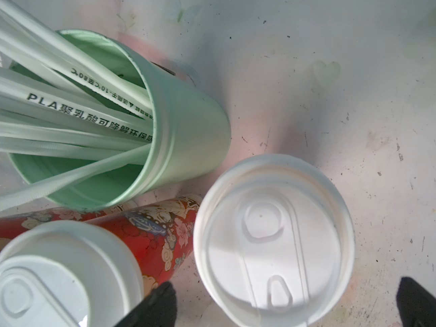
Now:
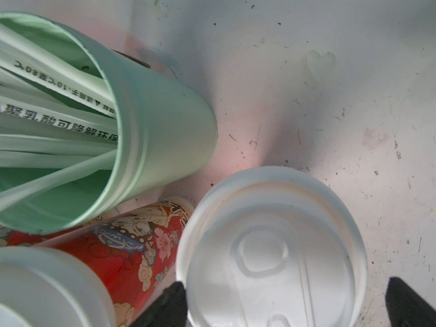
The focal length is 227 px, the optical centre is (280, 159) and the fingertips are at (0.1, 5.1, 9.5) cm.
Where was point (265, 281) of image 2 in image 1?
[265, 245]
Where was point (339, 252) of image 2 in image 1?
[328, 222]
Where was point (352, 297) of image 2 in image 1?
[340, 262]
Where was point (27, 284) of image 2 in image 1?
[78, 249]
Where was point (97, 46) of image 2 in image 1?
[138, 57]
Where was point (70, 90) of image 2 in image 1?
[110, 93]
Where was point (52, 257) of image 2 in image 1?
[96, 230]
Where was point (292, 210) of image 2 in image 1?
[288, 186]
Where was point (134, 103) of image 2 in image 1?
[166, 104]
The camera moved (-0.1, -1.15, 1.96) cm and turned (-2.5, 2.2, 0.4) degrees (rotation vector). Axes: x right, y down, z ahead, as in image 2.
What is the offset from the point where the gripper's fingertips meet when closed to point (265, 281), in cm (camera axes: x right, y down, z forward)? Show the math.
Match in image 1: (265, 245)
Lens distortion: small
Without the rotation = (265, 245) rotated by (2.5, -2.2, -0.4) degrees = (257, 234)
Parallax in y = 234 - 281 = -47 px
Pixels from centre = 234 - 159 = 75 px
Depth = (focal length * move down - pixels from centre * move ahead) / parallax = (227 * (-1.15) - 75 * 1.96) / (-47) = (-261.05 - 147) / (-47) = -408.05 / (-47) = 8.7 cm
Right of the camera ≈ -0.6 cm
Down from the camera ≈ 4.3 cm
Offset = (right, down, depth) - fingertips = (-0.6, 4.3, 8.7) - (0.1, 5.1, 9.5) = (-0.7, -0.8, -0.8) cm
Would the fingertips close on that exact spot? maybe
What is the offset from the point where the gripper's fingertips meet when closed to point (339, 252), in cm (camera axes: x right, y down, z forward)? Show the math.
Match in image 1: (328, 222)
Lens distortion: small
Without the rotation = (328, 222) rotated by (2.5, -2.2, -0.4) degrees = (319, 211)
Parallax in y = 211 - 252 = -41 px
Pixels from centre = 211 - 159 = 52 px
Depth = (focal length * move down - pixels from centre * move ahead) / parallax = (227 * (-1.15) - 52 * 1.96) / (-41) = (-261.05 - 101.92) / (-41) = -362.97 / (-41) = 8.9 cm
Right of the camera ≈ 2.3 cm
Down from the camera ≈ 3.4 cm
Offset = (right, down, depth) - fingertips = (2.3, 3.4, 8.9) - (0.1, 5.1, 9.5) = (2.2, -1.7, -0.6) cm
Would the fingertips close on that exact spot? no
